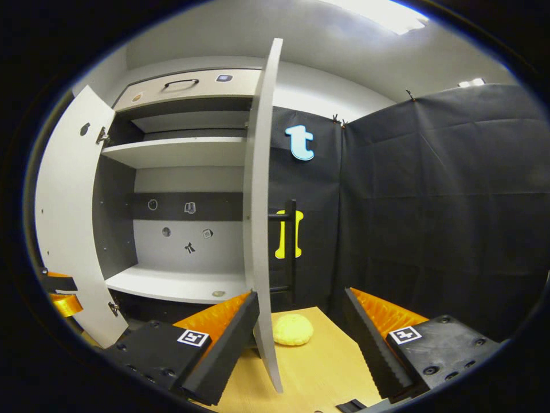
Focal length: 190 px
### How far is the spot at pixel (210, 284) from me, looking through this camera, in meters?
It's 0.508 m away.

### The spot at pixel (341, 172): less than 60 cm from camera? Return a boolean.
false

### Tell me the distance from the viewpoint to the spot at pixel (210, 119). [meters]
Roughly 0.580 m.

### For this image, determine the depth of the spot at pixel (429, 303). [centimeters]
It's about 51.6 cm away.

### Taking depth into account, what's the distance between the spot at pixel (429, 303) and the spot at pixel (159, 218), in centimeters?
~127.7 cm

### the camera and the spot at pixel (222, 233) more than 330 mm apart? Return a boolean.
true

